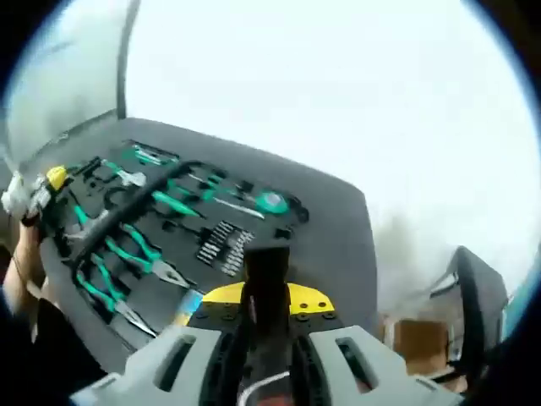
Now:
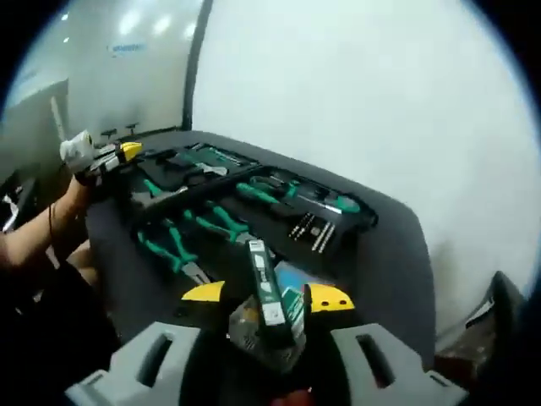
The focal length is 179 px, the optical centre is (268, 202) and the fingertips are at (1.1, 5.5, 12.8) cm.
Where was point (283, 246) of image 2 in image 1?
[193, 272]
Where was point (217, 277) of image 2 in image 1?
[142, 312]
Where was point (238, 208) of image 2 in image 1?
[154, 228]
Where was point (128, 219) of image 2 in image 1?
[68, 259]
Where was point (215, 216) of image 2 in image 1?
[133, 242]
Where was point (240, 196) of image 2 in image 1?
[158, 209]
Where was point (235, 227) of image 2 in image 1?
[150, 255]
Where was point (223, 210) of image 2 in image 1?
[139, 234]
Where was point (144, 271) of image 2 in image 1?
[89, 313]
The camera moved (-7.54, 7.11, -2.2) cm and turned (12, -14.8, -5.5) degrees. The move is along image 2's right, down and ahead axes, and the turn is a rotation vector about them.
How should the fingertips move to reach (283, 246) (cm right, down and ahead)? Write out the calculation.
In image 1: (193, 272)
Lens distortion: too large to triangulate
Depth ≈ 22.7 cm
Right of the camera ≈ 2.0 cm
Down from the camera ≈ 5.7 cm
Offset = (right, down, depth) − fingertips = (2.0, 5.7, 22.7) − (1.1, 5.5, 12.8) = (0.9, 0.2, 9.9) cm
Would the fingertips close on that exact spot? no
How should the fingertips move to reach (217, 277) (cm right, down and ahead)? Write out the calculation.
In image 1: (142, 312)
Lens distortion: too large to triangulate
Depth ≈ 17.2 cm
Right of the camera ≈ -5.4 cm
Down from the camera ≈ 7.9 cm
Offset = (right, down, depth) − fingertips = (-5.4, 7.9, 17.2) − (1.1, 5.5, 12.8) = (-6.5, 2.4, 4.4) cm
Would the fingertips close on that exact spot? no
